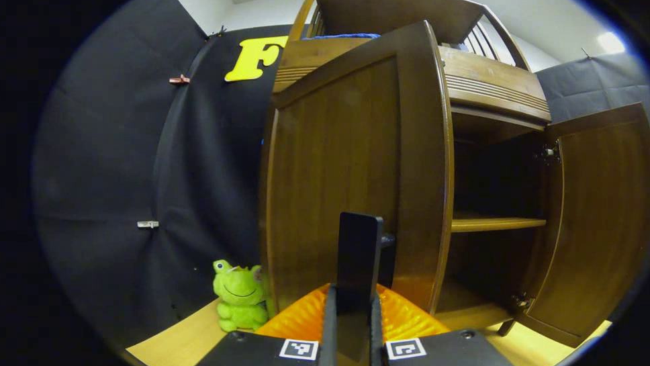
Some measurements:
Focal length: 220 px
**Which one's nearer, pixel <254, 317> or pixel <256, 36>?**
Pixel <254, 317>.

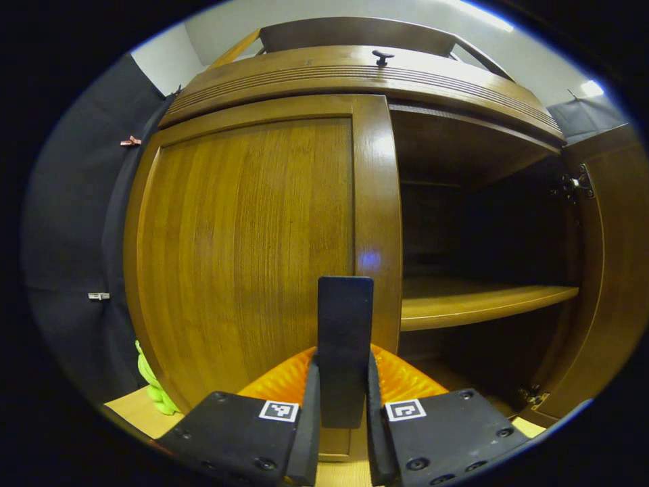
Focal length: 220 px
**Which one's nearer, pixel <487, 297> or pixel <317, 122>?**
Pixel <317, 122>.

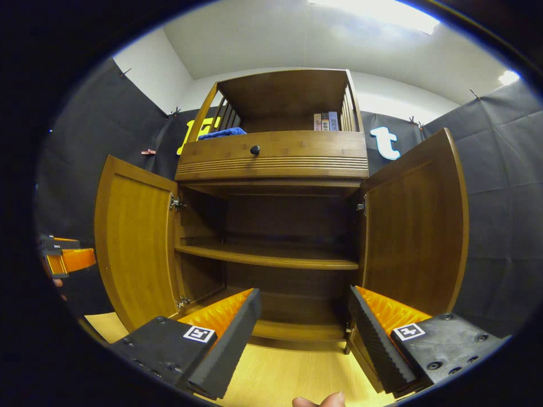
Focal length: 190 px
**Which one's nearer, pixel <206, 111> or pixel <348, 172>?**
Pixel <348, 172>.

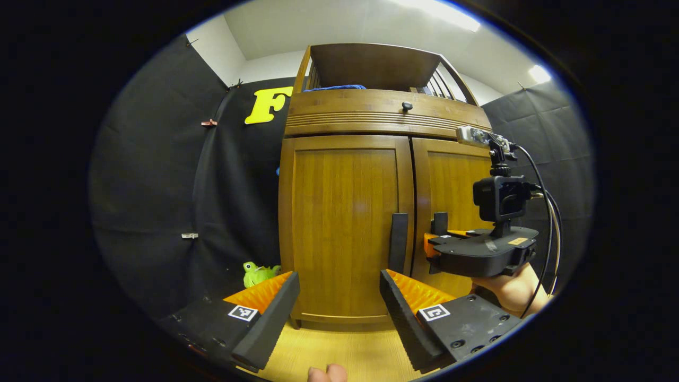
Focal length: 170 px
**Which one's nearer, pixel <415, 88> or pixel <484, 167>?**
Pixel <484, 167>.

